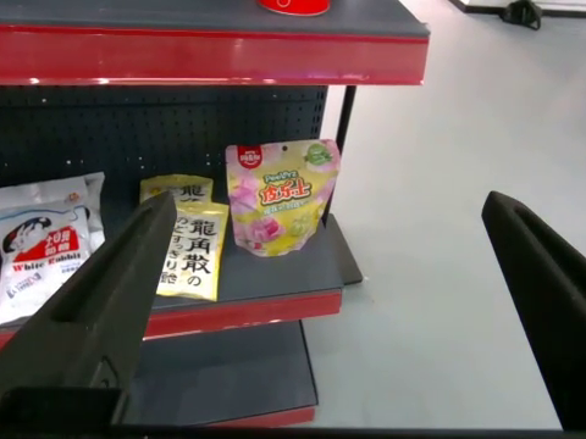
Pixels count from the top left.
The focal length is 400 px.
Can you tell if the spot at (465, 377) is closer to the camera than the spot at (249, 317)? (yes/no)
No
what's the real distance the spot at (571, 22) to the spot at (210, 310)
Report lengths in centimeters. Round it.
409
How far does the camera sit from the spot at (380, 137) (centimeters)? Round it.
192
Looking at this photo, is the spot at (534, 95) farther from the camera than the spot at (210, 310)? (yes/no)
Yes
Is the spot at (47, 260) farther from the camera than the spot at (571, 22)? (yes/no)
No
